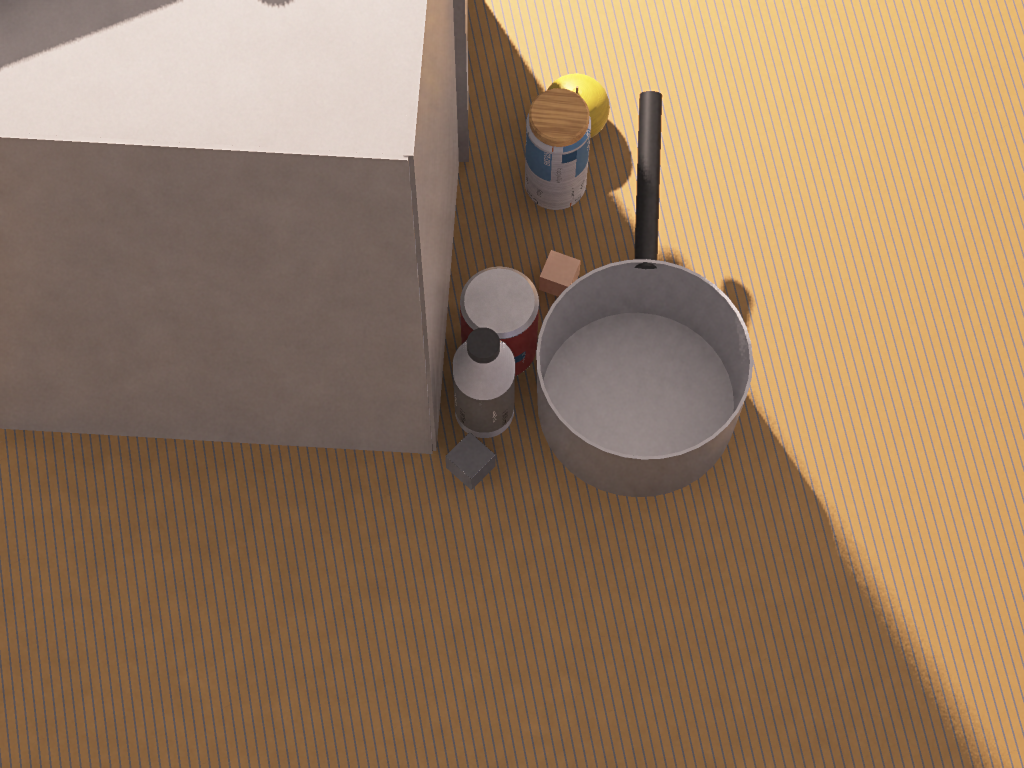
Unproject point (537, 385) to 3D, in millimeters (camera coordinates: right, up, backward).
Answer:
(24, -1, -1980)

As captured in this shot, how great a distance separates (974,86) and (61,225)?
1.023 m

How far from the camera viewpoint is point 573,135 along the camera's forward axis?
78.27 inches

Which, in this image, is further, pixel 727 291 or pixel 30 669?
pixel 727 291

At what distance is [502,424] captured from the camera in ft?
6.605

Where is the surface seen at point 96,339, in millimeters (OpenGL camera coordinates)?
(-357, 38, -1806)

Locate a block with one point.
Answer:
[470, 461]

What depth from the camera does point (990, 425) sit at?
204.0cm

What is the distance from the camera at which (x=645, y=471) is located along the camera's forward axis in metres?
1.936

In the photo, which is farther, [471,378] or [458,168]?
[458,168]

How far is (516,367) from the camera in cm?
203.1

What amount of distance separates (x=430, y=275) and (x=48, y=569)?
1.659 feet

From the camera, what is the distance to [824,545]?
1.993 m

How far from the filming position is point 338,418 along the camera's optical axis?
6.397 feet

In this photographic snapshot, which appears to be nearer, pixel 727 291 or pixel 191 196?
pixel 191 196

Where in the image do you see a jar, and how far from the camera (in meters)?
[557,148], 2.002 meters

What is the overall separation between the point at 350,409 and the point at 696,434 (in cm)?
34.3

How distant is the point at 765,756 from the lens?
6.293 ft

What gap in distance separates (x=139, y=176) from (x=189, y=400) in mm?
447
